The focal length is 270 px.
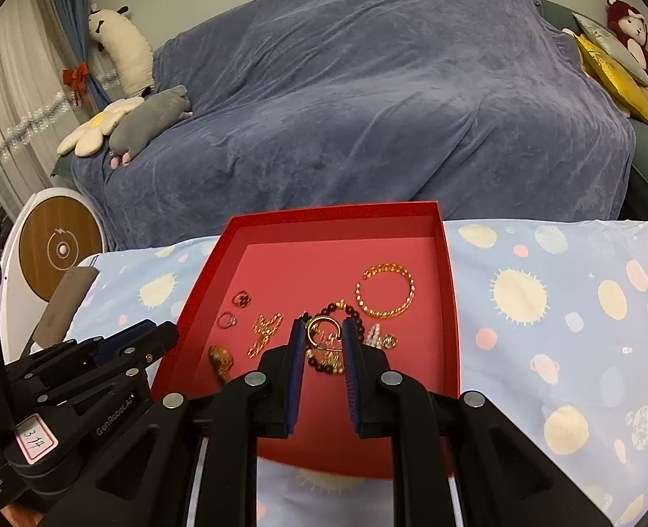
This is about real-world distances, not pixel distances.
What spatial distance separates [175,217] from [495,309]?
3.249 ft

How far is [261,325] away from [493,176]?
0.68 metres

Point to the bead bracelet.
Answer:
(354, 311)

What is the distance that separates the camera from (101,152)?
2.757 feet

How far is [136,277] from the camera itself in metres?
0.36

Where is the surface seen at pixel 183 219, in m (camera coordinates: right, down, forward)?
(-0.505, -0.155, 0.883)

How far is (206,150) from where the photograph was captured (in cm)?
73.5

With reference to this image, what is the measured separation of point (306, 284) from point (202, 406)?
0.724ft

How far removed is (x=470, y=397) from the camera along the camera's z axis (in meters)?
0.06

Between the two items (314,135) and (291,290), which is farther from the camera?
(314,135)

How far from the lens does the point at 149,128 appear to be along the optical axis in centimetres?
86.5

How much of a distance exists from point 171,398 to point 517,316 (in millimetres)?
269

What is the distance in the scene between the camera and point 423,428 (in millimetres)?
55

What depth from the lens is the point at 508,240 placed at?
0.871 feet

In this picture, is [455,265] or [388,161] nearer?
[455,265]

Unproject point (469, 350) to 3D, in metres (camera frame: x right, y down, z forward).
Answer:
(0.124, 0.075, 0.200)

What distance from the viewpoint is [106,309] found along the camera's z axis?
333mm

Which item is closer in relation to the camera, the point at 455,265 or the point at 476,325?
the point at 476,325
